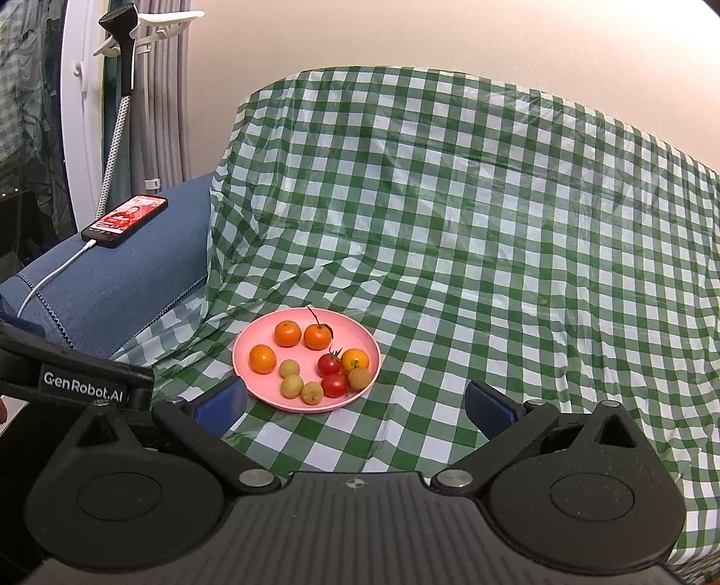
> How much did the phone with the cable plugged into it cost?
I can't tell what the phone cost from a photo.
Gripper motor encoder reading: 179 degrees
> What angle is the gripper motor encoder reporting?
The gripper motor encoder reports 179 degrees.
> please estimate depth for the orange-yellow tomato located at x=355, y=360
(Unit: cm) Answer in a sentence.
That's 42.0 cm.
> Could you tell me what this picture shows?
A black robot gripper faces a green-and-white checked cloth holding a pink plate of small round fruits, with a phone resting on a blue armrest to the left.
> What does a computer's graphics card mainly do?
It mainly handles the calculations needed to draw images on the screen.
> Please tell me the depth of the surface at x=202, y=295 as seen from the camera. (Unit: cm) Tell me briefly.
Close to 52.1 cm.
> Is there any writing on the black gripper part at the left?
Yes, there is white lettering on it.
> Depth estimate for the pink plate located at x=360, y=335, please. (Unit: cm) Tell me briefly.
About 48.8 cm.
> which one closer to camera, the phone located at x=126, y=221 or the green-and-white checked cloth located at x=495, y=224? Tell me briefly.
The phone, by the look of it.
